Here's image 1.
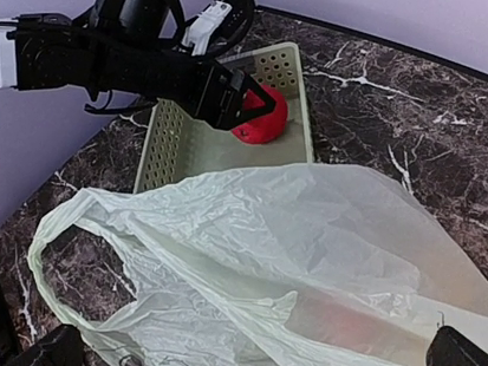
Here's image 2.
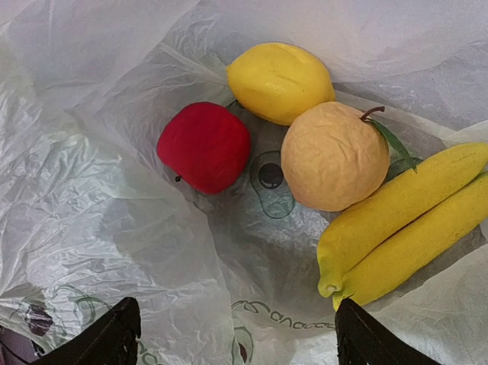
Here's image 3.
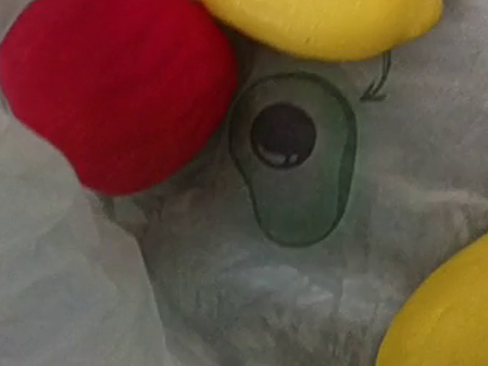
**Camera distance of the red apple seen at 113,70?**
roughly 13.6 cm

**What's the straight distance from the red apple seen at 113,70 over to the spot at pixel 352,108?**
roughly 8.1 cm

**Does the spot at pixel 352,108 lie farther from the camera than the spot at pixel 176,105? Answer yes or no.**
yes

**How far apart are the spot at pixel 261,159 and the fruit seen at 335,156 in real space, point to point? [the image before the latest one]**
roughly 9.6 cm

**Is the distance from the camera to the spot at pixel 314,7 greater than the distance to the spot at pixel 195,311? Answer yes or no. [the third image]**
no

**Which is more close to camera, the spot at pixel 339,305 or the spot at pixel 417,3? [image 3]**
the spot at pixel 417,3

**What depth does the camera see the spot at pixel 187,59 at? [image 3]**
roughly 14.1 cm

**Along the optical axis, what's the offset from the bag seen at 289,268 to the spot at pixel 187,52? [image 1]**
roughly 19.7 cm

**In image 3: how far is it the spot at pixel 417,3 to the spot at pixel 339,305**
roughly 10.0 cm

